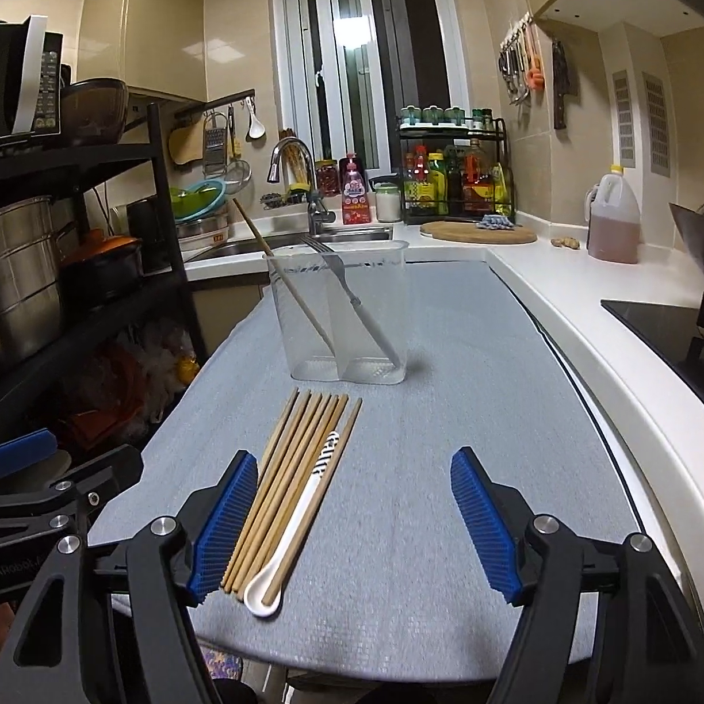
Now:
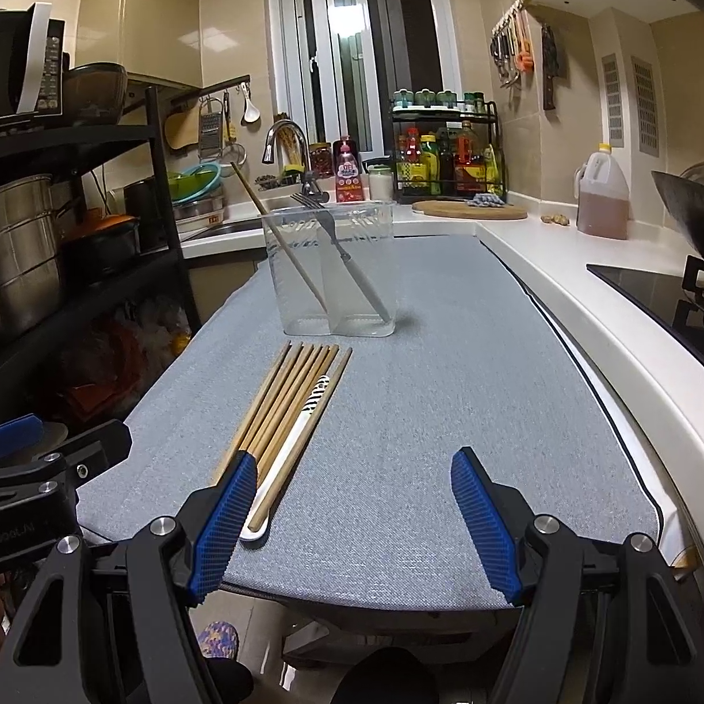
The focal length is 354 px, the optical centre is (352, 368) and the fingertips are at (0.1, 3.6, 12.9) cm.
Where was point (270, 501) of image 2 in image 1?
[282, 572]
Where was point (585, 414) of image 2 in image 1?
[598, 474]
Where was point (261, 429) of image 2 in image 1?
[270, 494]
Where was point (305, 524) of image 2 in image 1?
[317, 597]
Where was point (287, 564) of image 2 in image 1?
[300, 637]
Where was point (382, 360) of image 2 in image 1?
[393, 413]
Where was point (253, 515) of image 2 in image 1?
[266, 588]
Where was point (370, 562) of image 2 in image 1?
[381, 636]
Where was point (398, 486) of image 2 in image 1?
[410, 559]
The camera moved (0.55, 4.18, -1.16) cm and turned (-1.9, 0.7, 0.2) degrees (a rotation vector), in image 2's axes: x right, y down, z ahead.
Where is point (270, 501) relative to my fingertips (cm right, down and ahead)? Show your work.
In image 1: (282, 572)
Lens distortion: too large to triangulate
Estimated depth ≈ 21.2 cm
Right of the camera ≈ -5.3 cm
Down from the camera ≈ 8.5 cm
From the fingertips = (right, down, depth) - fingertips = (-5.3, 8.5, 21.2) - (0.1, 3.6, 12.9) = (-5.4, 4.9, 8.3) cm
Would closing now pinch that exact spot? no
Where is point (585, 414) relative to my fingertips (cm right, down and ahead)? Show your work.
In image 1: (598, 474)
Lens distortion: too large to triangulate
Estimated depth ≈ 25.8 cm
Right of the camera ≈ 20.3 cm
Down from the camera ≈ 4.0 cm
From the fingertips = (right, down, depth) - fingertips = (20.3, 4.0, 25.8) - (0.1, 3.6, 12.9) = (20.2, 0.4, 12.9) cm
Would closing now pinch that exact spot? no
